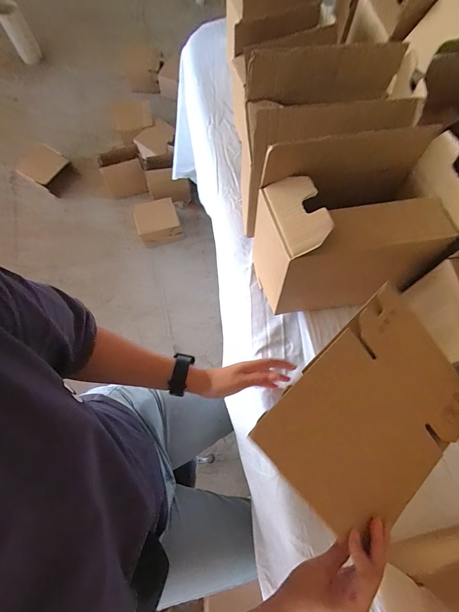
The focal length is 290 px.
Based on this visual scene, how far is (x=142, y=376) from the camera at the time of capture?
40.0 centimetres

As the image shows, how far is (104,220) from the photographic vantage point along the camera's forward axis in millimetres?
1371

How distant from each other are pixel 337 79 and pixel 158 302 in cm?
94.0

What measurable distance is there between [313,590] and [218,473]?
2.542 feet

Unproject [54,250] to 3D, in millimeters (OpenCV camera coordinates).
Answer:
(-783, -227, 1349)

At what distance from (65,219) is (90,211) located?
0.364 ft

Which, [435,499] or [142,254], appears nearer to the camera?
[435,499]

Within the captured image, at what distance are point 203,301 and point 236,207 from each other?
0.653 m

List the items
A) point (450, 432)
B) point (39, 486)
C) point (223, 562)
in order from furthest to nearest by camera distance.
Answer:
point (223, 562) > point (450, 432) > point (39, 486)

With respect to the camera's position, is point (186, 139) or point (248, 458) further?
point (186, 139)

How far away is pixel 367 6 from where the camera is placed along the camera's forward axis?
632 millimetres

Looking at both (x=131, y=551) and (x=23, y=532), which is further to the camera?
(x=131, y=551)

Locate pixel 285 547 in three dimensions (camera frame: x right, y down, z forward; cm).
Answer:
(8.9, 38.2, 39.4)

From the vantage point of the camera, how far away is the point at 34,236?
1.360 m

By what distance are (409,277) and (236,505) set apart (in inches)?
21.28

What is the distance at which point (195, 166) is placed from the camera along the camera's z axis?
1278 mm

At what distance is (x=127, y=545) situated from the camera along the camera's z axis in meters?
0.298

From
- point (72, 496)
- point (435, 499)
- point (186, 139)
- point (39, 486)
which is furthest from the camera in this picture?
point (186, 139)

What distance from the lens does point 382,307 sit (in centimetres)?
34.6

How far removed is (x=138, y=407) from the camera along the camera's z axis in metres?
0.514

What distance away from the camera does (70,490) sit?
8.41 inches

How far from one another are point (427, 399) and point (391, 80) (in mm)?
495

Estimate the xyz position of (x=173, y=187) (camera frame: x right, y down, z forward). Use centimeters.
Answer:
(-24.3, -49.4, 135.3)
